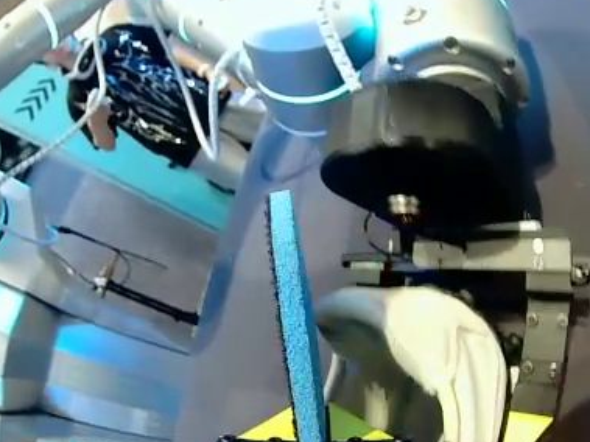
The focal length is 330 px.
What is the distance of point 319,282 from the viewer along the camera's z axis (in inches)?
11.65

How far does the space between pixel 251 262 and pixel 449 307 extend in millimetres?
320

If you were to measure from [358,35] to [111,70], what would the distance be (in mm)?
1271

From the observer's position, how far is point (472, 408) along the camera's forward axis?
8.5cm

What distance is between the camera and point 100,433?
0.534 m

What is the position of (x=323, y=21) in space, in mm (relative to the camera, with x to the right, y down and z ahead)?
(15, -133, 187)

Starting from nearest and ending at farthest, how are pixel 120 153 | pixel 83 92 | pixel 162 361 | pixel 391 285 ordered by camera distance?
pixel 391 285 < pixel 162 361 < pixel 83 92 < pixel 120 153

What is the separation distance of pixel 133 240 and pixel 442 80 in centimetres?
230.7

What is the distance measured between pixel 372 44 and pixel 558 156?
0.523ft

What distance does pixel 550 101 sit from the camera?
0.639 ft

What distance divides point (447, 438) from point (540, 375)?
0.052 m

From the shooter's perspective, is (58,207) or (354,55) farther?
(58,207)

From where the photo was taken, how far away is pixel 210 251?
250.4 centimetres

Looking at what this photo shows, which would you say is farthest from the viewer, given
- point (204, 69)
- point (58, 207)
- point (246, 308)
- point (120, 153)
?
point (120, 153)

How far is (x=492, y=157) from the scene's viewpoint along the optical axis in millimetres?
92

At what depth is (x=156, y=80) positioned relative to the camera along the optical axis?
1136 millimetres

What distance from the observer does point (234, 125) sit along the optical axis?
1.258 metres

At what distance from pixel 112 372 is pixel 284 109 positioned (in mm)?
614

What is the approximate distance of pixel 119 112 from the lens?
3.620 ft

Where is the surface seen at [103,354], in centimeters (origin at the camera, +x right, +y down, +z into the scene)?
(-41.8, 26.1, 57.4)

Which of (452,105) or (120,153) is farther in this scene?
(120,153)

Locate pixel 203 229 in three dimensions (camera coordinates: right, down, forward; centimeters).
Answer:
(-71.6, 5.0, 249.8)

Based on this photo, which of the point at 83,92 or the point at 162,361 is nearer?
the point at 162,361
